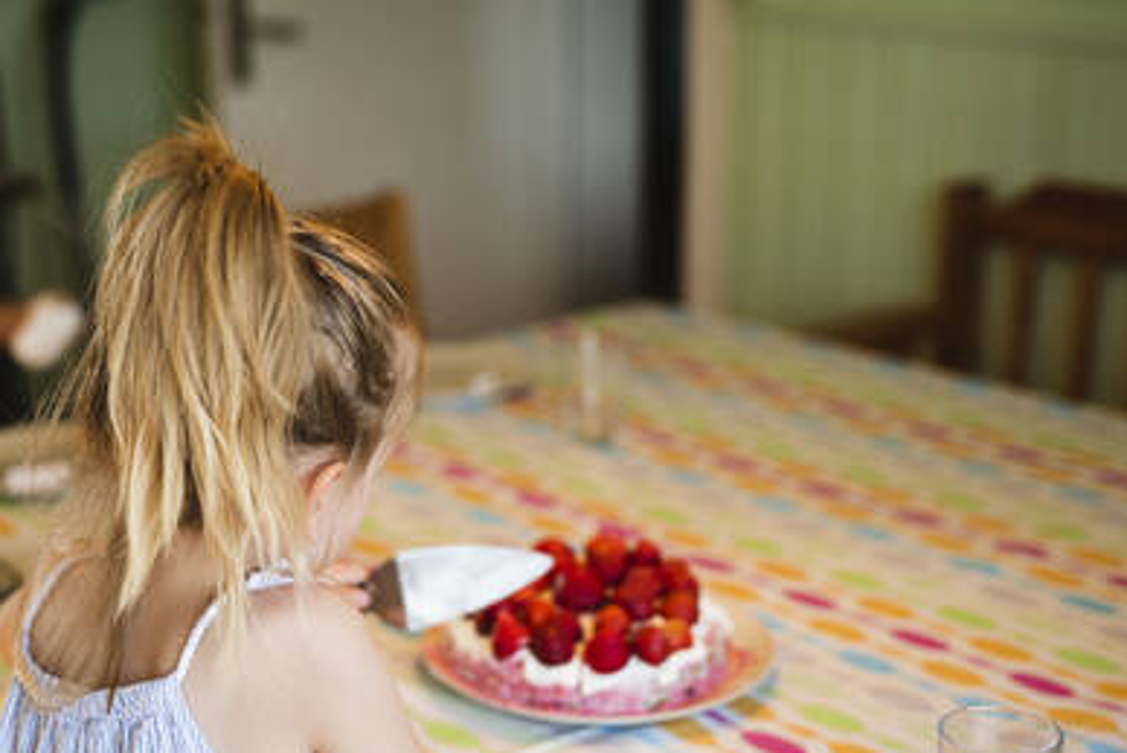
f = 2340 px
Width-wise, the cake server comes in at 0.06 m.
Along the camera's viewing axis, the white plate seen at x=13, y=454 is 2.48 m out.
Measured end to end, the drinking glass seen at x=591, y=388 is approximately 0.12 m.
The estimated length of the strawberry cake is 0.22 m.
